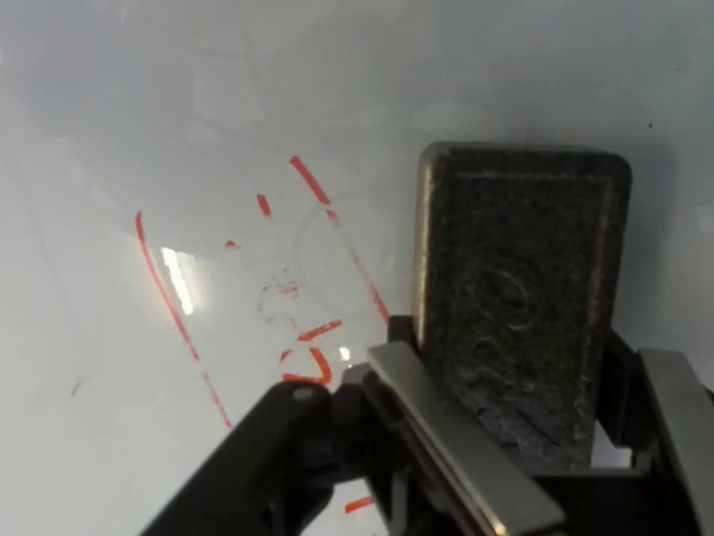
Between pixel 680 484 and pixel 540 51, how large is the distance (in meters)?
0.127

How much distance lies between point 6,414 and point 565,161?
219 millimetres

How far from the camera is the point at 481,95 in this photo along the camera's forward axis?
16.6cm

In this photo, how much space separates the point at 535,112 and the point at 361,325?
0.088 m

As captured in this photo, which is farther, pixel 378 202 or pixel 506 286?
pixel 378 202

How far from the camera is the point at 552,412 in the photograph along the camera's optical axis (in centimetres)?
14.1

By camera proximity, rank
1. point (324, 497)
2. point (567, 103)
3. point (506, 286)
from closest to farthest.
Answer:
1. point (324, 497)
2. point (506, 286)
3. point (567, 103)

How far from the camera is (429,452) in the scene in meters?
0.092

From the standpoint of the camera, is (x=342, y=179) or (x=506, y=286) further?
(x=342, y=179)

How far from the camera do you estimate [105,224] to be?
0.648ft

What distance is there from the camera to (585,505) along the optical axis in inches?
2.78

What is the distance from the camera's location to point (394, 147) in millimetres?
174

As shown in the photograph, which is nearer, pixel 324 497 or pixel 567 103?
pixel 324 497

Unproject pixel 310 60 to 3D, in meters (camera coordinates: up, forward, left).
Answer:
(0.066, 0.175, 0.014)

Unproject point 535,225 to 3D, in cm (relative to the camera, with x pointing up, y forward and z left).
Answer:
(1.0, 13.2, -4.4)

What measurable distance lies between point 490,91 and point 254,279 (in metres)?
0.099

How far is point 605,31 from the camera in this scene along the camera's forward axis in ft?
0.514

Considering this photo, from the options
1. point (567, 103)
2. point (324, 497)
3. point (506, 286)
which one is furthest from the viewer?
point (567, 103)

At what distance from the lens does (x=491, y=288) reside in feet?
0.447

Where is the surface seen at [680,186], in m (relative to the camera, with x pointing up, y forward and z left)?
(0.025, 0.159, -0.098)

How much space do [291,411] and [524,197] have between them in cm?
7.4

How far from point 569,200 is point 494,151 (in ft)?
0.072

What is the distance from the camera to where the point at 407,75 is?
17.0 centimetres
